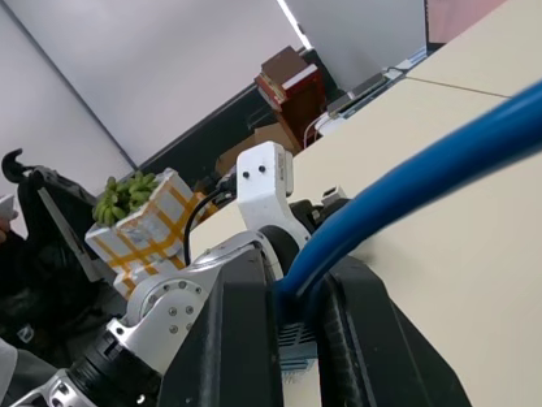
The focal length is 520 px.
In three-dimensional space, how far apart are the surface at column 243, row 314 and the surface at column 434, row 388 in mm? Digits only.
26
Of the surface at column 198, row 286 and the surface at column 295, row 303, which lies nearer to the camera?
surface at column 295, row 303
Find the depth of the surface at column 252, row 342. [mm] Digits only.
66
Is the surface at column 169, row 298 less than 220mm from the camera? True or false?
false
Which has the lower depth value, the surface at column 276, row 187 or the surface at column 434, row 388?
surface at column 434, row 388
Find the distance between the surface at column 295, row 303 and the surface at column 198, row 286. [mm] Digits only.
220
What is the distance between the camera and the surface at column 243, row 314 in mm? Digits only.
71
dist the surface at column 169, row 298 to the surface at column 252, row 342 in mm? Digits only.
235
